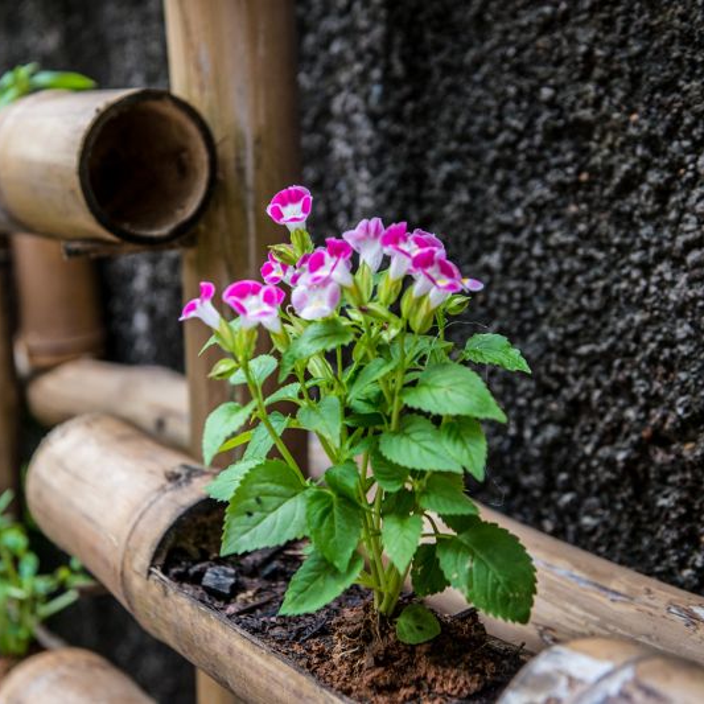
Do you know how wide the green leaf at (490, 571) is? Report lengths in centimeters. Close to 3.4 centimeters.
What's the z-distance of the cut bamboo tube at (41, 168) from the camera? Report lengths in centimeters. The cut bamboo tube at (41, 168) sits about 85.5 centimeters away.
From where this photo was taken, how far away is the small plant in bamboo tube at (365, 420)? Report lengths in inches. Depth: 27.0 inches.
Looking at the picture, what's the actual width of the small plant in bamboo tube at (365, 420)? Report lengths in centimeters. I'd estimate 15.0 centimeters.
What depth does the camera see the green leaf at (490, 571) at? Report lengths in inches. 25.8 inches from the camera.
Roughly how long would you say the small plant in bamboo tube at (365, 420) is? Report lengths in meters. Around 0.212 meters long.
